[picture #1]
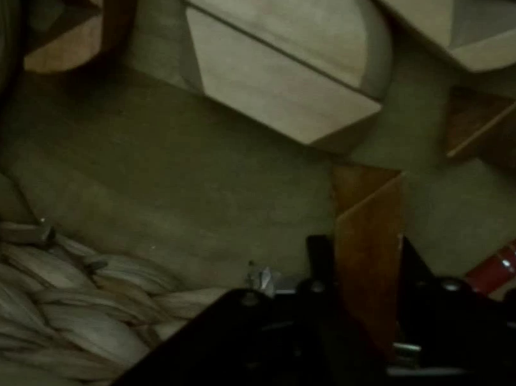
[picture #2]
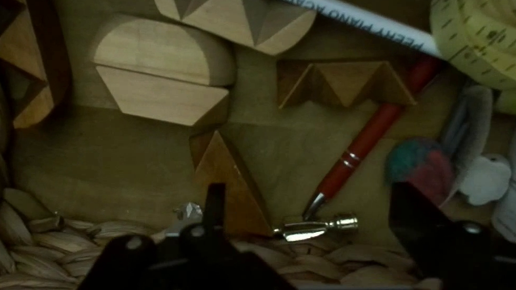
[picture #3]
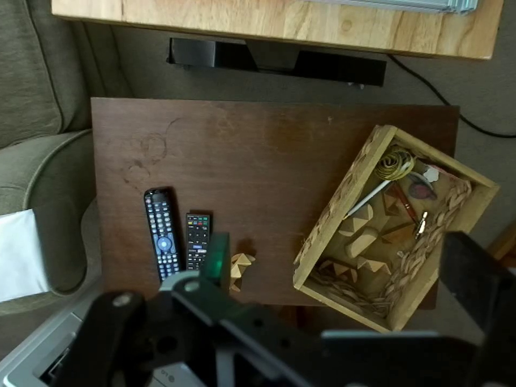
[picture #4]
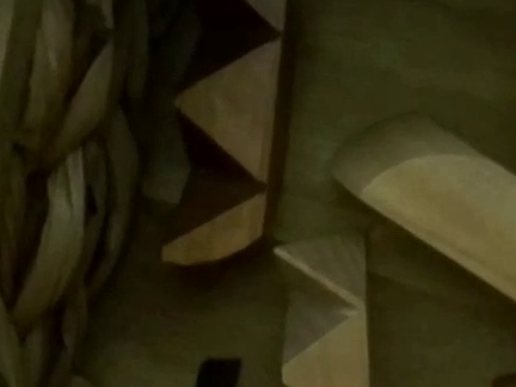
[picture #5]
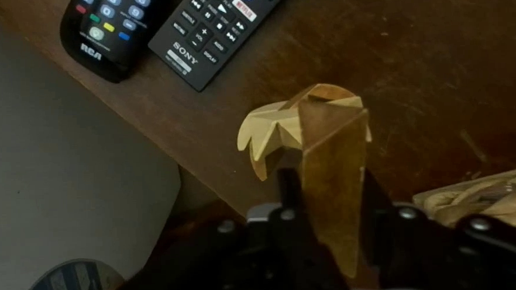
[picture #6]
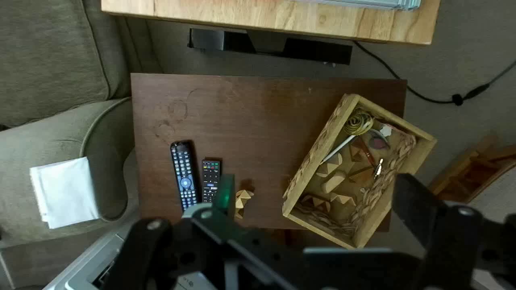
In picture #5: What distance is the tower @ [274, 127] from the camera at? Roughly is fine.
From where the picture was taken, the tower @ [274, 127] is about 22 centimetres away.
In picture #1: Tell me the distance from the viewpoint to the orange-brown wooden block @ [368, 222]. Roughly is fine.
The orange-brown wooden block @ [368, 222] sits 14 centimetres from the camera.
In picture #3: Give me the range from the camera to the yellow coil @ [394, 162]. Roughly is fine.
The range from the camera to the yellow coil @ [394, 162] is 66 centimetres.
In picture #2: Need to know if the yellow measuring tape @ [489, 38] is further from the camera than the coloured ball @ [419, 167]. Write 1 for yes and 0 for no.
0
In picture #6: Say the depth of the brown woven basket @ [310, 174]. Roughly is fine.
In camera coordinates, the brown woven basket @ [310, 174] has a depth of 65 centimetres.
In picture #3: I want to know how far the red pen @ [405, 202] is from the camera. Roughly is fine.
The distance between the lens and the red pen @ [405, 202] is 71 centimetres.
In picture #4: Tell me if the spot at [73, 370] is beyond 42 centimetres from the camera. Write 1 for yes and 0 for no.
0
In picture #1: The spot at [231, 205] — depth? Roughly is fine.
The spot at [231, 205] is at a depth of 17 centimetres.
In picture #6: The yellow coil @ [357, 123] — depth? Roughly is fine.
The yellow coil @ [357, 123] lies at roughly 66 centimetres from the camera.
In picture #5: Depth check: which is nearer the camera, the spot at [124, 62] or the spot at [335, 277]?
In the comparison between the spot at [124, 62] and the spot at [335, 277], the closer to the camera is the spot at [335, 277].
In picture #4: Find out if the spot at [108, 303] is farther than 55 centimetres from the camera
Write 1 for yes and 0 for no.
0
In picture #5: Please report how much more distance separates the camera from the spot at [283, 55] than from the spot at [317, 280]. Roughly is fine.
The depth of the spot at [283, 55] exceeds that of the spot at [317, 280] by 19 centimetres.
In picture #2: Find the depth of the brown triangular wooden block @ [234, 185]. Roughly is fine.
The distance between the lens and the brown triangular wooden block @ [234, 185] is 20 centimetres.
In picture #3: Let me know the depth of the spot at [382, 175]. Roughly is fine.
The camera is separated from the spot at [382, 175] by 68 centimetres.
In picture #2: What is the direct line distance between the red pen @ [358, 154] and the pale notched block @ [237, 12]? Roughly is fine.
A string stretched from the red pen @ [358, 154] to the pale notched block @ [237, 12] would measure 9 centimetres.
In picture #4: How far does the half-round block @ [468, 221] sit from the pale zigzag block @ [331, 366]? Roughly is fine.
Between the pale zigzag block @ [331, 366] and the half-round block @ [468, 221], the distance is 5 centimetres.
